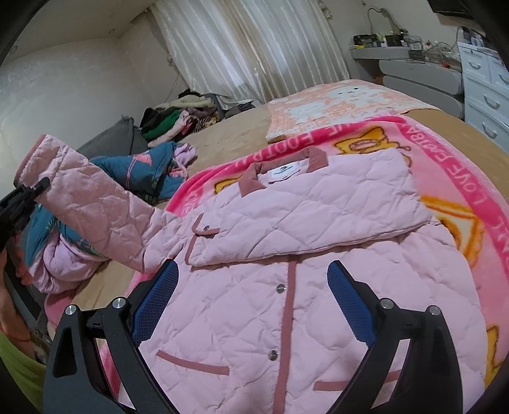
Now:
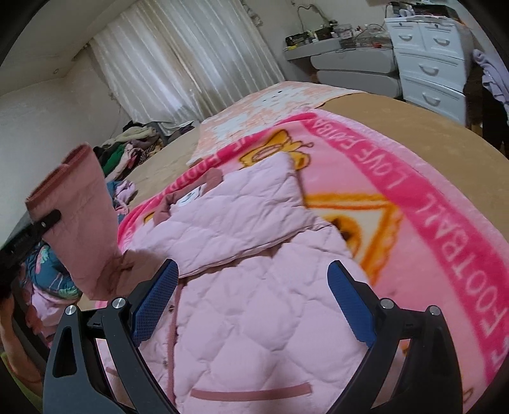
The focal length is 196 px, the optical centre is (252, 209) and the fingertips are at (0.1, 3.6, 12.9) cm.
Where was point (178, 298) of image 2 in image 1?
[293, 276]
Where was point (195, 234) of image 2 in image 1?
[315, 209]
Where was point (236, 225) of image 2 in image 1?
[368, 207]
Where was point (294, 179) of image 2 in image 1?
[412, 176]
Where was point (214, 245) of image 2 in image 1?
[345, 223]
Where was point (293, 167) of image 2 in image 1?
[407, 165]
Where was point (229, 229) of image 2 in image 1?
[360, 210]
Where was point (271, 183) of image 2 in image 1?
[398, 175]
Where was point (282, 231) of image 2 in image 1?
[414, 221]
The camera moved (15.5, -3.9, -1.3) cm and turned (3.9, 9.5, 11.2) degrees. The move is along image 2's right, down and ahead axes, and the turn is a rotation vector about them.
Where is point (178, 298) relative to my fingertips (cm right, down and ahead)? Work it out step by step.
Match in image 1: (293, 276)
Lens distortion: too large to triangulate
Depth by eye: about 27.9 cm
Right of the camera: about -12.2 cm
Down from the camera: about 14.5 cm
Offset = (right, down, depth) - fingertips = (-12.2, 14.5, 27.9) - (0.1, 3.6, 12.9) = (-12.3, 10.9, 15.0) cm
Would the fingertips close on that exact spot? no
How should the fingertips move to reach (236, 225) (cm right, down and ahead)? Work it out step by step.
Match in image 1: (368, 207)
Lens distortion: too large to triangulate
Depth by eye: about 30.1 cm
Right of the camera = (x - centre x) * depth / focal length = (236 - 252) * 30.1 / 196 = -2.5 cm
Down from the camera = (y - centre y) * depth / focal length = (225 - 209) * 30.1 / 196 = 2.5 cm
Offset = (right, down, depth) - fingertips = (-2.5, 2.5, 30.1) - (0.1, 3.6, 12.9) = (-2.6, -1.1, 17.2) cm
Would the fingertips close on that exact spot? no
